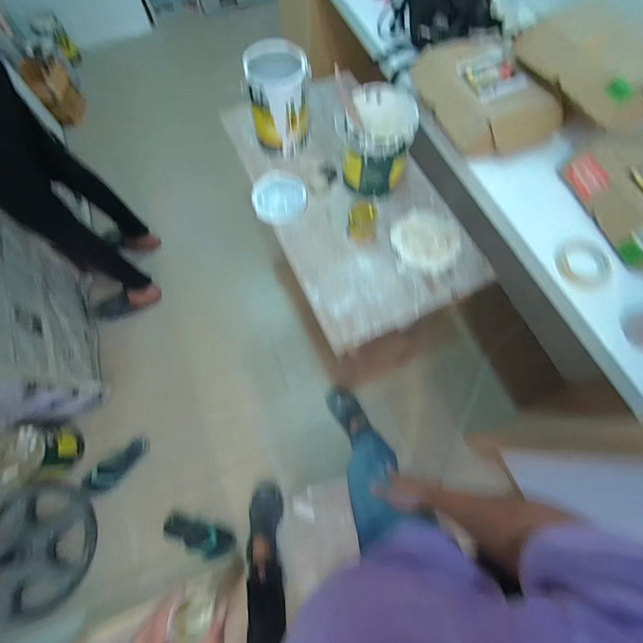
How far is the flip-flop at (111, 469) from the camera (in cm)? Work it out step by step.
Edge pixels: (88, 493), (144, 437)
Actual size ≈ 31.5 cm
Size in pixels = √((144 - 88)² + (493 - 437)²) = 79 px
Focal length ≈ 320 px
Distance = focal length · actual size / size in pixels = 320 · 31.5 / 79 = 127.6 cm
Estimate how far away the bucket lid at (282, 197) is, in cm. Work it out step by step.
Edge pixels: (250, 197), (307, 197)
Actual size ≈ 16.4 cm
Size in pixels = 307 - 250 = 57 px
Distance = focal length · actual size / size in pixels = 320 · 16.4 / 57 = 92.1 cm
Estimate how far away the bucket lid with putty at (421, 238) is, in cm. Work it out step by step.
Edge pixels: (390, 241), (462, 241)
Actual size ≈ 19.4 cm
Size in pixels = 462 - 390 = 72 px
Distance = focal length · actual size / size in pixels = 320 · 19.4 / 72 = 86.2 cm
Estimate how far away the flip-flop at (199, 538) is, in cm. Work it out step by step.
Edge pixels: (166, 517), (233, 550)
Actual size ≈ 27.2 cm
Size in pixels = √((233 - 166)² + (550 - 517)²) = 75 px
Distance = focal length · actual size / size in pixels = 320 · 27.2 / 75 = 116.1 cm
